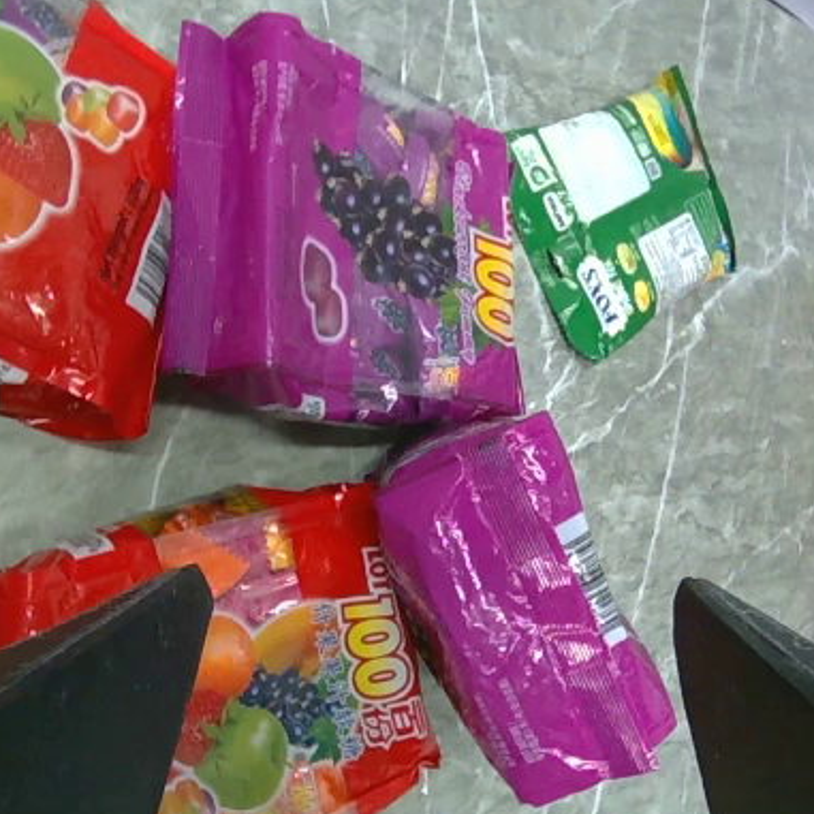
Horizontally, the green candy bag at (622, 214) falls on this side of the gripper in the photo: right
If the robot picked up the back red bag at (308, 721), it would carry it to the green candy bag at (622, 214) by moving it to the right in the frame.
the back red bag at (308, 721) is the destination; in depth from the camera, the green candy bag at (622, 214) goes closer
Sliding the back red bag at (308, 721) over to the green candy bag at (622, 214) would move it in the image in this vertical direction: up.
